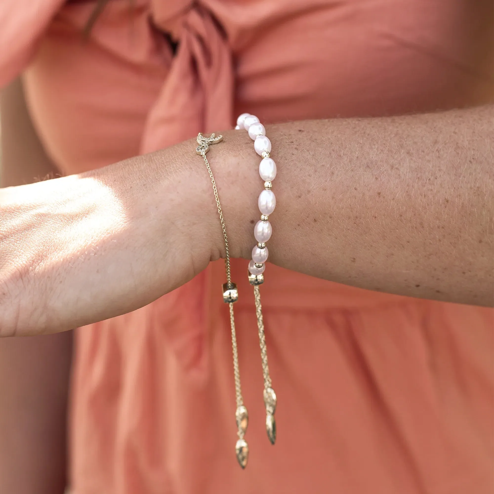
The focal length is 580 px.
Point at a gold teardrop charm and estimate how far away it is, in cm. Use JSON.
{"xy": [270, 428], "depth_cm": 21.3}
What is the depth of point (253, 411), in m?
0.27
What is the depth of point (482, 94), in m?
0.26
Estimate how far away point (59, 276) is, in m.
0.20
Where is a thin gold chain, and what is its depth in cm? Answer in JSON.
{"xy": [228, 280], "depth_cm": 21.9}
